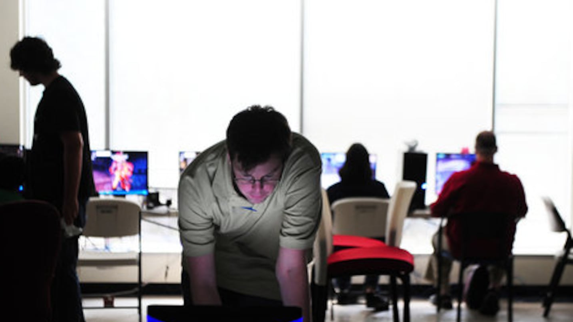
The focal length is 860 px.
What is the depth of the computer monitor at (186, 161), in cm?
721.9
